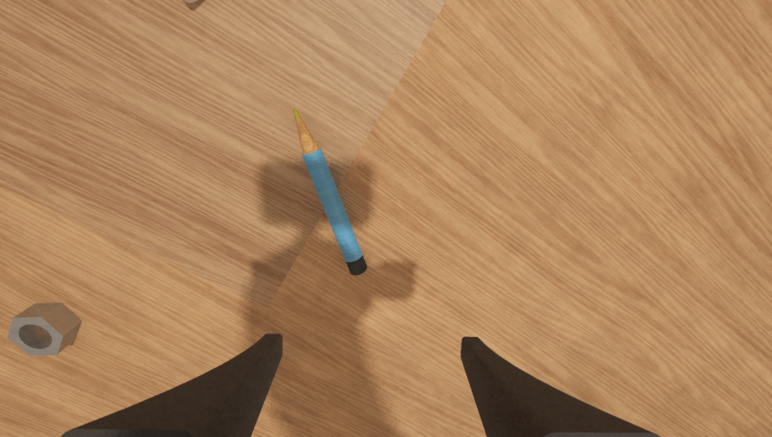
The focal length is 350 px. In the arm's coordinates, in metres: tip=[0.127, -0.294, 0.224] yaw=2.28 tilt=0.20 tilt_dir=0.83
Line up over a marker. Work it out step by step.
Marker: at (330, 198)
Where the gripper would land: (371, 216)
Offset right in the image: about -0.025 m
Offset up in the image: about 0.017 m
Image right, in the arm's axes = (cos(yaw), sin(yaw)) = (cos(2.28), sin(2.28)) = (-0.651, 0.759)
Image up, in the arm's axes = (-sin(yaw), cos(yaw)) = (-0.759, -0.651)
Move = offset right * image right + offset up * image up = -0.025 * (-0.651, 0.759) + 0.017 * (-0.759, -0.651) = (0.003, -0.030) m
Target = tip + move = (0.127, -0.294) + (0.003, -0.030) = (0.130, -0.324) m
Length of the move = sqrt(0.003^2 + (-0.030)^2) = 0.030 m
Lined up to begin with (within 0.02 m)? 0.030 >= 0.02, so no
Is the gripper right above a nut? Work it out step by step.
Nut: at (39, 338)
Where the gripper would land: (371, 216)
Offset right in the image: about -0.236 m
Offset up in the image: about -0.094 m
Image right, in the arm's axes = (cos(yaw), sin(yaw)) = (cos(2.28), sin(2.28)) = (-0.651, 0.759)
Image up, in the arm's axes = (-sin(yaw), cos(yaw)) = (-0.759, -0.651)
Move = offset right * image right + offset up * image up = -0.236 * (-0.651, 0.759) + (-0.094) * (-0.759, -0.651) = (0.225, -0.118) m
Target = tip + move = (0.127, -0.294) + (0.225, -0.118) = (0.352, -0.412) m
Length of the move = sqrt(0.225^2 + (-0.118)^2) = 0.254 m
Lined up (within 0.02 m)? 0.254 >= 0.02, so no
